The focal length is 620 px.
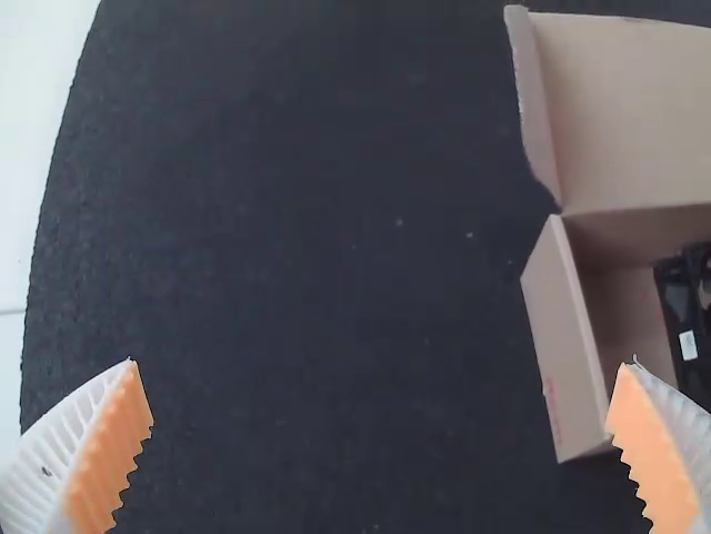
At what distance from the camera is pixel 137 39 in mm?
506

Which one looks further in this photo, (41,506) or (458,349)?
(458,349)

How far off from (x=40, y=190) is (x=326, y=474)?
33.0 cm

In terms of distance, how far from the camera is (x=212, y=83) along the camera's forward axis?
0.47m

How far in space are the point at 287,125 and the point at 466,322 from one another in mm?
203

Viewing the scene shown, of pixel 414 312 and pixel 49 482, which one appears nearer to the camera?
pixel 49 482

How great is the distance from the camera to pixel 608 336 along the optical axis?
384mm

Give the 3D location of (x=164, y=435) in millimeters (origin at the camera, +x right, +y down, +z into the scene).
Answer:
(-138, 99, 355)

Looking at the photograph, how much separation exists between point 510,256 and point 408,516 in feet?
0.61

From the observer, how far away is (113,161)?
0.44m

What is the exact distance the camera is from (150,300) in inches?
15.48

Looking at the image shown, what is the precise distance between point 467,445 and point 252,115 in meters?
0.29

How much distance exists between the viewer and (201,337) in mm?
383

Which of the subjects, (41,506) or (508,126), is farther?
(508,126)

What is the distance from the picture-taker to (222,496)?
0.34m

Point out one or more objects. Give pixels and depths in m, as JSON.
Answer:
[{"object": "box", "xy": [578, 346], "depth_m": 0.302}]

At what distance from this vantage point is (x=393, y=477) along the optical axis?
0.35 m

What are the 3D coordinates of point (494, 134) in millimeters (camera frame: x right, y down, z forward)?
(85, -110, 452)
